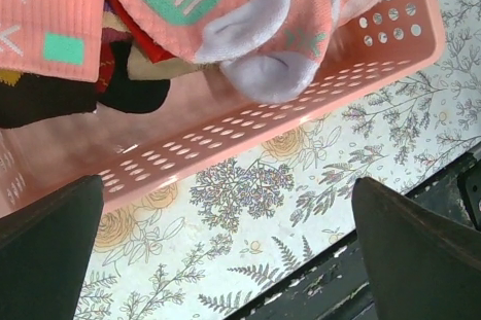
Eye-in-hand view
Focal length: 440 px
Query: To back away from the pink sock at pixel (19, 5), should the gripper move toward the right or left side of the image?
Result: right
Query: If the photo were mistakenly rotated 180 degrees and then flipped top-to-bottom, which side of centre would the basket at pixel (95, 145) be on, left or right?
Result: right
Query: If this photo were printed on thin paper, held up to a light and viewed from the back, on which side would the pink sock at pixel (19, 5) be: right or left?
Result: right
